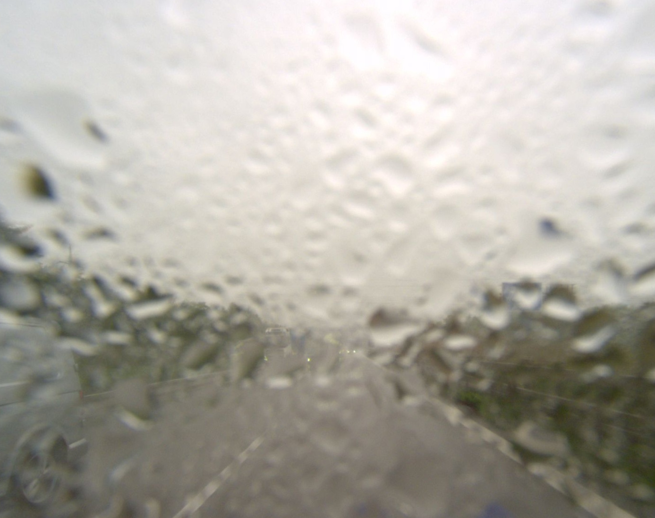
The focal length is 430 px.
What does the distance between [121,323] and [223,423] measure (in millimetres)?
33176

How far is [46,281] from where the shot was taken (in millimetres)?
26512

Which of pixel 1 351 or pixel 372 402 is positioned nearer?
pixel 1 351

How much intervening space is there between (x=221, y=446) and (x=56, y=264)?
3110 centimetres

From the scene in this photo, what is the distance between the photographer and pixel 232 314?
73411 mm

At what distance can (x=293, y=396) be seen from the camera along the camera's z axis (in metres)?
8.65

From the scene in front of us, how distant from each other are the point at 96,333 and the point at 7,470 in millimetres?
33236

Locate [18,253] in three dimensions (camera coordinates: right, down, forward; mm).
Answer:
(-18220, 3, 27222)

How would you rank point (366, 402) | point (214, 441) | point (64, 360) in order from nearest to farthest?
point (64, 360) → point (214, 441) → point (366, 402)

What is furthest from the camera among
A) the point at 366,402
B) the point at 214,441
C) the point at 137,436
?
the point at 366,402

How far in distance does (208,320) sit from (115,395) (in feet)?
168

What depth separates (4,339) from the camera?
4.13m

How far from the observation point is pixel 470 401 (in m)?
9.77

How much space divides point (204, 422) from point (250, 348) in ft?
213

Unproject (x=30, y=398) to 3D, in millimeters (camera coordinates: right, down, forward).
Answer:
(-2896, 1373, 4176)

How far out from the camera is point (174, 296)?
180ft

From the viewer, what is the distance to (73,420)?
4622 millimetres

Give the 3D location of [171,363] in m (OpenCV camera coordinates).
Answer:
(-14.35, 9.80, 39.47)

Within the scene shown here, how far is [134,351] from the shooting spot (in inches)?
1380

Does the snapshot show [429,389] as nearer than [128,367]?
Yes

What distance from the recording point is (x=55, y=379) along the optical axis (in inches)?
182

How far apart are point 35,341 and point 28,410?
76 centimetres
